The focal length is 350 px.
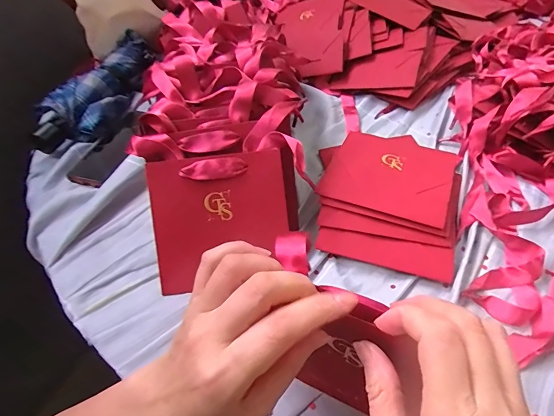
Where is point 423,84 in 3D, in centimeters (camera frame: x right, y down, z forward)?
(22.5, -18.9, 53.5)

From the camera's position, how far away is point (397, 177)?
1.353 feet

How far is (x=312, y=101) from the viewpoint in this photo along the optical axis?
0.58m

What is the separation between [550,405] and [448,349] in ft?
0.71

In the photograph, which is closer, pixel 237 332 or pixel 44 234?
pixel 237 332

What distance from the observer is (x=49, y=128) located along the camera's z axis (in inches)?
19.93

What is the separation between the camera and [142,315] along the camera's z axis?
35.6 cm

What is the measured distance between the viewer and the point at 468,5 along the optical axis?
72.8 cm

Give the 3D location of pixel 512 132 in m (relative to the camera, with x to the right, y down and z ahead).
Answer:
(0.293, -0.094, 0.434)

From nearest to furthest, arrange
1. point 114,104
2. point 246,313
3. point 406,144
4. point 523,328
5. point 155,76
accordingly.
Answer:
point 246,313 < point 523,328 < point 155,76 < point 406,144 < point 114,104

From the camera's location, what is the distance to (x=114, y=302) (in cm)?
37.0

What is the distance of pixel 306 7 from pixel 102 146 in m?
0.46

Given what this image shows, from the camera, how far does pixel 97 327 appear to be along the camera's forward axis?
13.89 inches

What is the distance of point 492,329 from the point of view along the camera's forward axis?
0.17m

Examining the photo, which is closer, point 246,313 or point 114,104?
point 246,313

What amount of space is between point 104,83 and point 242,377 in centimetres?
56.1

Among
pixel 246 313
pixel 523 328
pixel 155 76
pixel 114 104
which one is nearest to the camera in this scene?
pixel 246 313

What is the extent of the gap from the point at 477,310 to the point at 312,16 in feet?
1.85

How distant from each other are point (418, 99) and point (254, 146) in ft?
1.02

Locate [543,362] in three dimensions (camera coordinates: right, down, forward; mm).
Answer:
(234, 136, 307)

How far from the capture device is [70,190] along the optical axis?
47.1 cm

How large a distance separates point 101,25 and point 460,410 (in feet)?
2.32

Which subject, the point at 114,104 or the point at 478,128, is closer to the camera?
the point at 478,128
